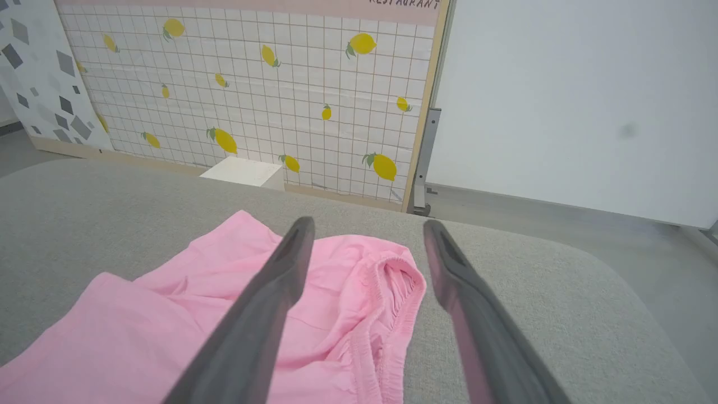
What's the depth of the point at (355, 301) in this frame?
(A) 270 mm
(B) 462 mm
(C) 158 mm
A
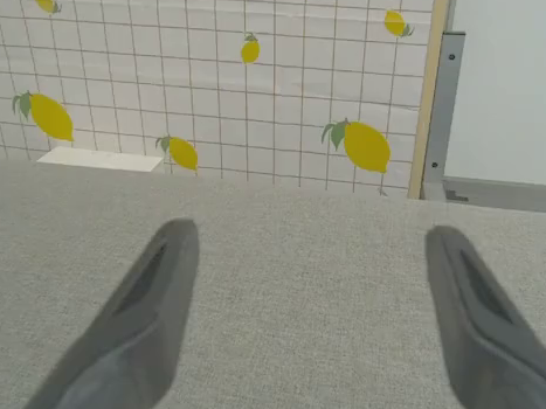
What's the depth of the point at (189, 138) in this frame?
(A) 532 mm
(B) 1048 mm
B
